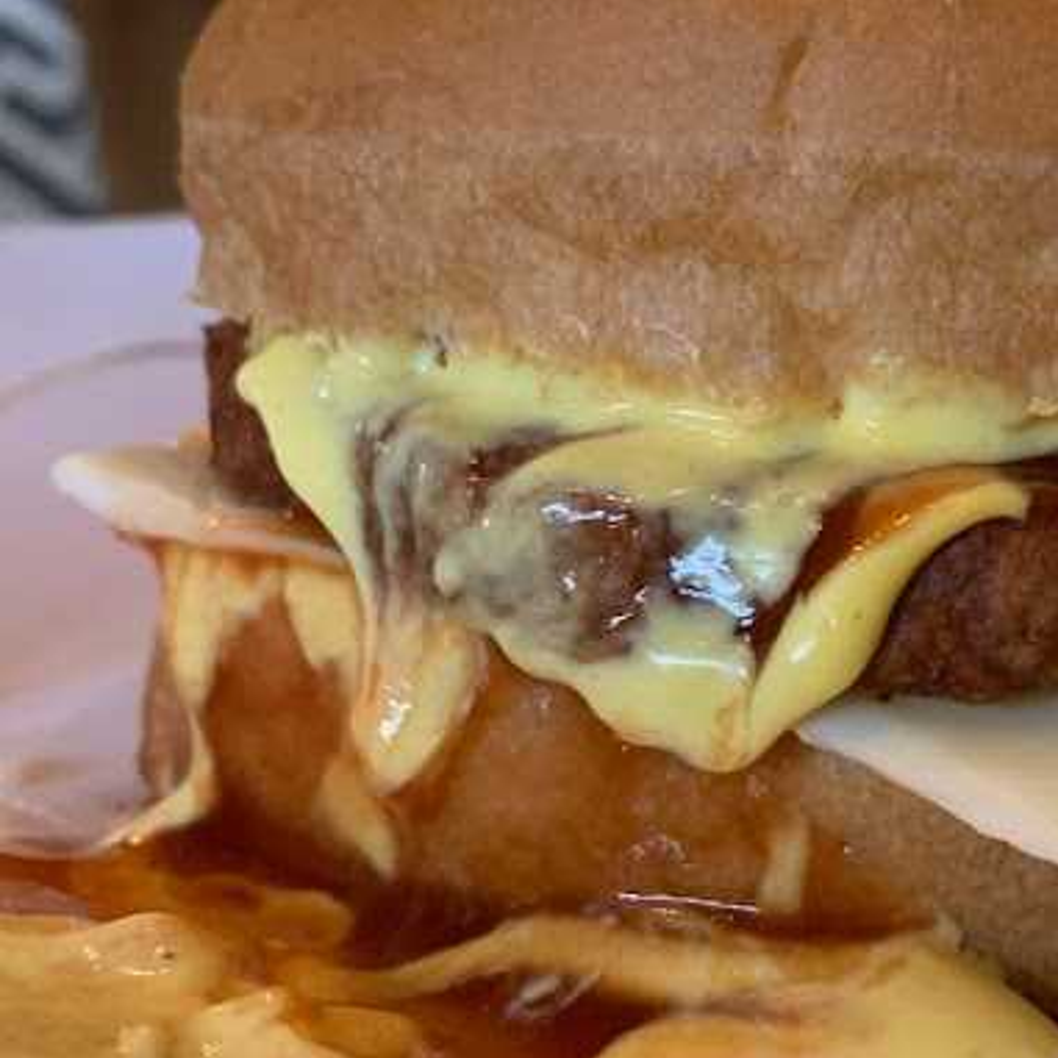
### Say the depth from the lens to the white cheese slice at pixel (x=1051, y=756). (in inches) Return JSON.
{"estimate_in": 10.4}

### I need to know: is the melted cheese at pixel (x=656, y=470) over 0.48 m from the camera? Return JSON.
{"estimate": false}

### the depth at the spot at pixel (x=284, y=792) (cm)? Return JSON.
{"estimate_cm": 27.4}

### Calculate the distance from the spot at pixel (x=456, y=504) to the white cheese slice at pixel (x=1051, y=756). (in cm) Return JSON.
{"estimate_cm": 5.3}

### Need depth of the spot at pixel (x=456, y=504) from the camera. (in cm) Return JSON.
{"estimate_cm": 26.5}

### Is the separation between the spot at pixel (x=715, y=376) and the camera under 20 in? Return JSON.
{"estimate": true}

